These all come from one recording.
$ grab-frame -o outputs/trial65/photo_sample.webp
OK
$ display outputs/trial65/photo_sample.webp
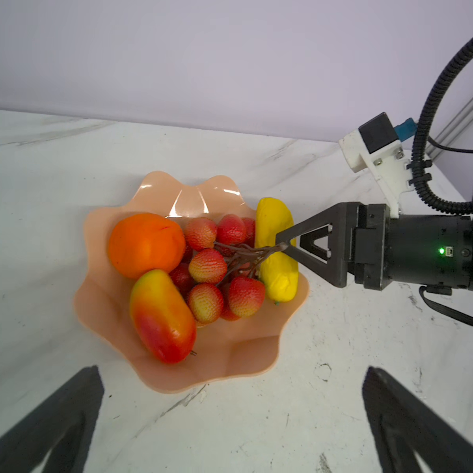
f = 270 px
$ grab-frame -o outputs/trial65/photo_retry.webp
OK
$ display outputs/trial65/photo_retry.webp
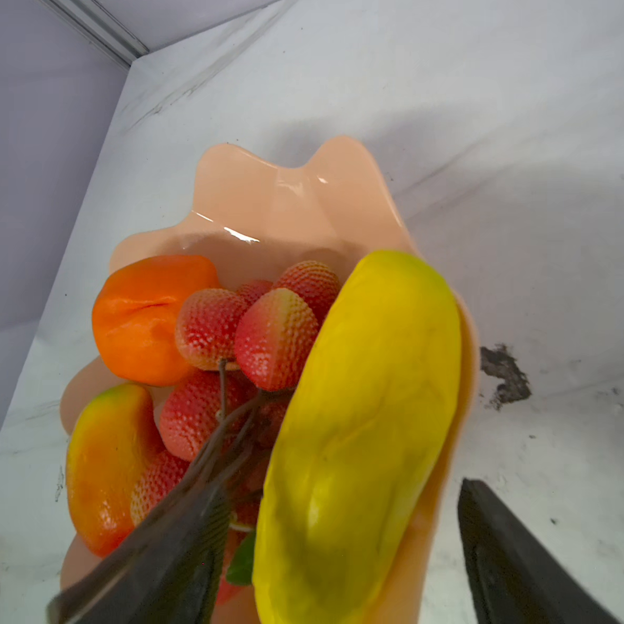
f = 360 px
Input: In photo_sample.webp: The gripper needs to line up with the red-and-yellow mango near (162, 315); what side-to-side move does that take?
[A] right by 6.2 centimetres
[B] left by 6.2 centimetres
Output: B
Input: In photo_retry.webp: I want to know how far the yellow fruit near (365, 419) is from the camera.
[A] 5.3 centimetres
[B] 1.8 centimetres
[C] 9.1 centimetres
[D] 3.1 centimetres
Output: C
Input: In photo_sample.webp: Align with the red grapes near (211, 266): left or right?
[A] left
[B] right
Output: A
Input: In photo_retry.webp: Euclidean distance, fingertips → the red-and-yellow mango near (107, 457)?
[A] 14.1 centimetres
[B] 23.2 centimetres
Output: A
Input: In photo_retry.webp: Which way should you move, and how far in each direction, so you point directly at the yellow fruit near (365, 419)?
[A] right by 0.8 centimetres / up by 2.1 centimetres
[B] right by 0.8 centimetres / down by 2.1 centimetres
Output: A
